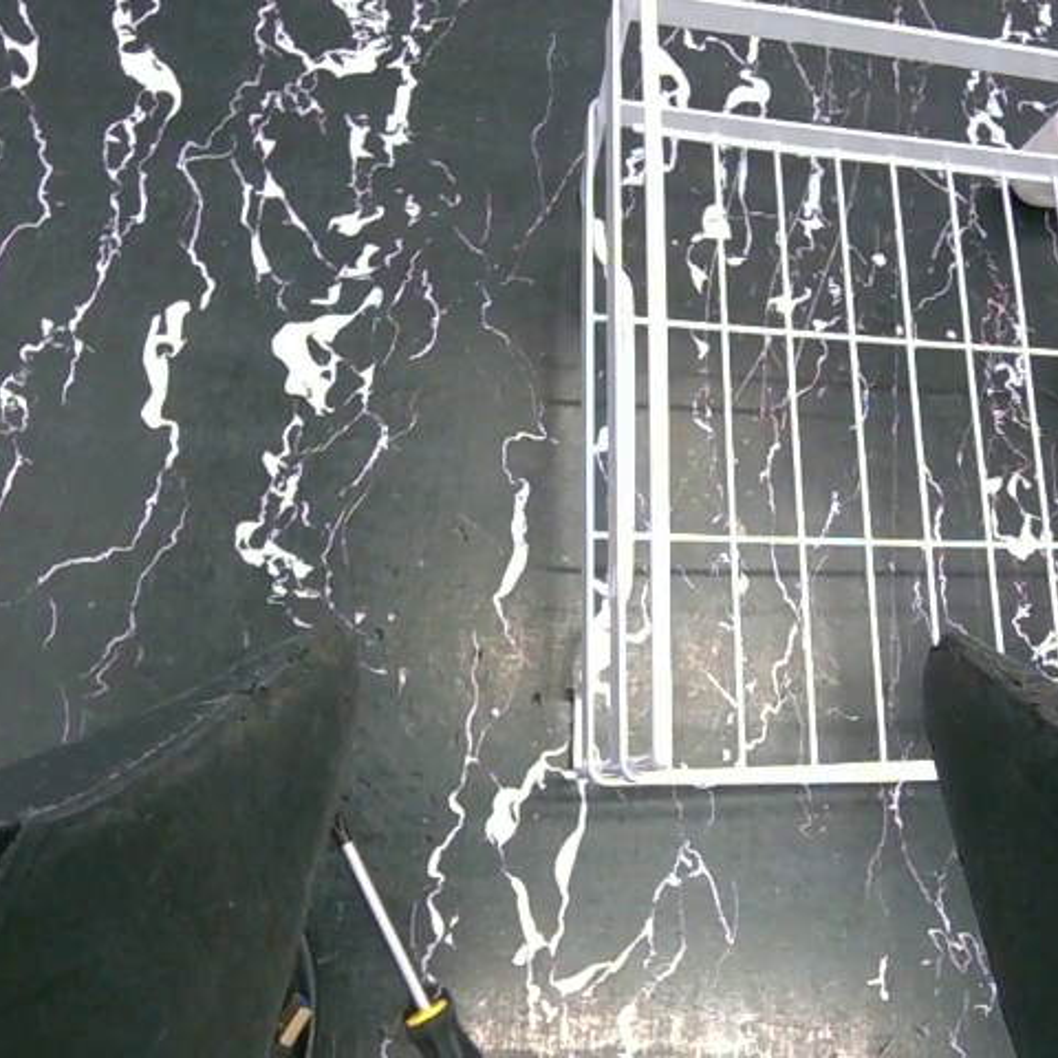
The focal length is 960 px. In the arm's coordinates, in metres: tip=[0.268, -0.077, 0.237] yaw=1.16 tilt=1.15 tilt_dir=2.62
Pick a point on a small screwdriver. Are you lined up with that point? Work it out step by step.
Small screwdriver: at (397, 959)
Where the gripper would land if it went straight down: (506, 735)
Gap right in the image ≈ -0.035 m
Gap up in the image ≈ -0.076 m
Image right, in the arm's axes = (cos(yaw), sin(yaw)) = (cos(1.16), sin(1.16)) = (0.399, 0.917)
Image up, in the arm's axes = (-sin(yaw), cos(yaw)) = (-0.917, 0.399)
Move = gap right × image right + gap up × image up = -0.035 × (0.399, 0.917) + (-0.076) × (-0.917, 0.399) = (0.056, -0.062) m
Goal = tip + move = (0.268, -0.077) + (0.056, -0.062) = (0.324, -0.139) m
Length of the move = √(0.056² + (-0.062)²) = 0.084 m
Lined up (within 0.02 m)? 0.084 ≥ 0.02, so no
